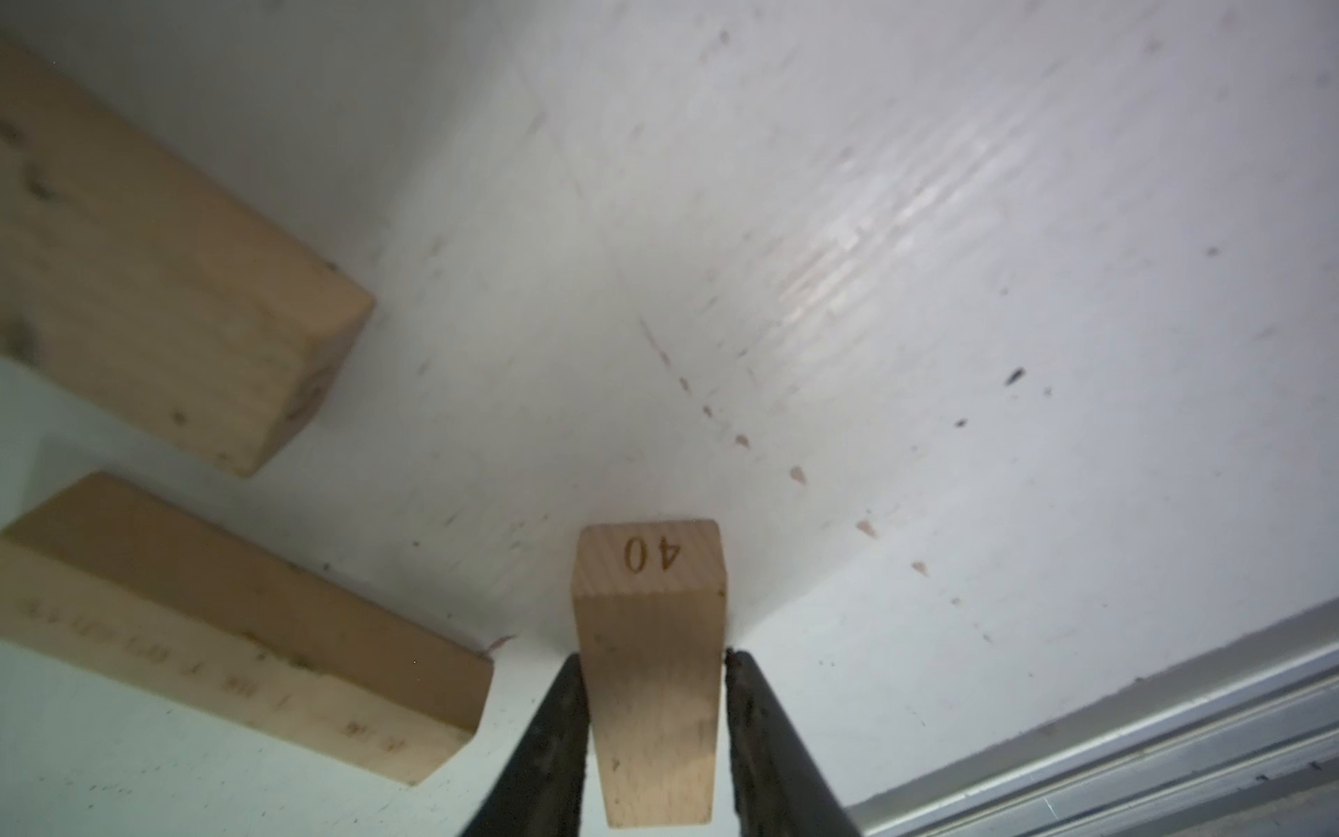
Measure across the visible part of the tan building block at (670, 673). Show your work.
Actual size ~ 2.4 cm
Edges: (583, 678), (723, 670)
Size in the image = sqrt((723 - 583)**2 + (678 - 670)**2) = 140 px
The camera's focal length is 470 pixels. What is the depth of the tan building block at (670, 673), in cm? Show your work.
Distance = focal length * actual size / size in the image = 470 * 2.4 / 140 = 8.1 cm
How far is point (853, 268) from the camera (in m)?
0.06
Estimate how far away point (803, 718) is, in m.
0.11
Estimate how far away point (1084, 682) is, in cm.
10.9
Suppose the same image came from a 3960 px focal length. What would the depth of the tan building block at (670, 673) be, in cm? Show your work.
Distance = focal length * actual size / size in the image = 3960 * 2.4 / 140 = 67.9 cm
